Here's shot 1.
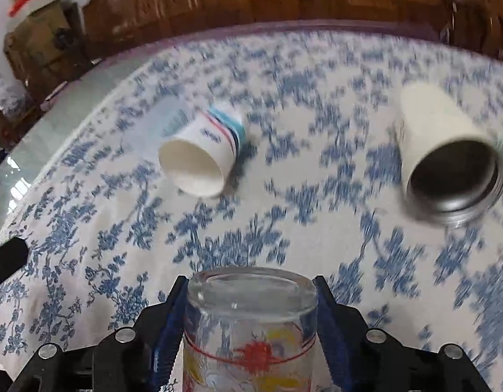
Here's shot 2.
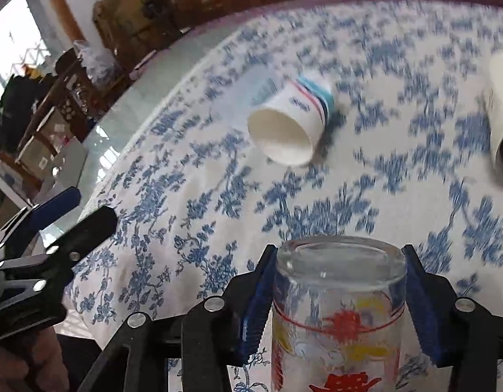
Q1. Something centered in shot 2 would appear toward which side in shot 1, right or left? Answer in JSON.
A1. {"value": "left"}

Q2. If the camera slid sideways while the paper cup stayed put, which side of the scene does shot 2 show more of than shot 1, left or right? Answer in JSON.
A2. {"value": "left"}

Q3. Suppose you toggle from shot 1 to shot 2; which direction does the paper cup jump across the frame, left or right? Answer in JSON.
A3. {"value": "right"}

